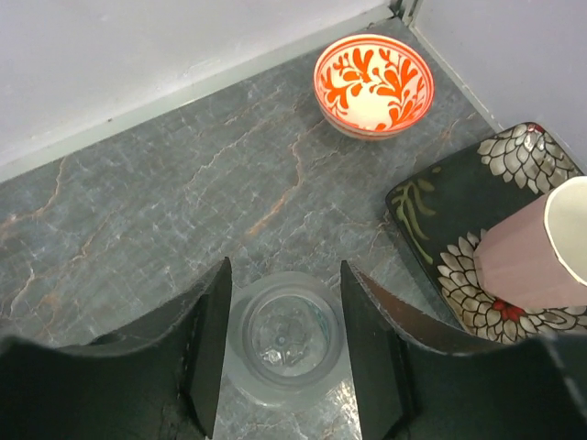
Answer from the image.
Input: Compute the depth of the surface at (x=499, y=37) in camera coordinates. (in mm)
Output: Approximately 390 mm.
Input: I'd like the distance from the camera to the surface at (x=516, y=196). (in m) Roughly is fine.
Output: Roughly 0.36 m from the viewpoint.
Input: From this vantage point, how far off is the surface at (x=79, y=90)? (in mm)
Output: Estimated at 353 mm.
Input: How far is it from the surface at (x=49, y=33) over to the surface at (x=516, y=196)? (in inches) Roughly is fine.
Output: My estimate is 18 in.
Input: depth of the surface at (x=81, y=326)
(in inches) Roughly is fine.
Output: Its depth is about 12 in.
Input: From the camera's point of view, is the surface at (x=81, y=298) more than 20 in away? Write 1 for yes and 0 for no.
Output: 0
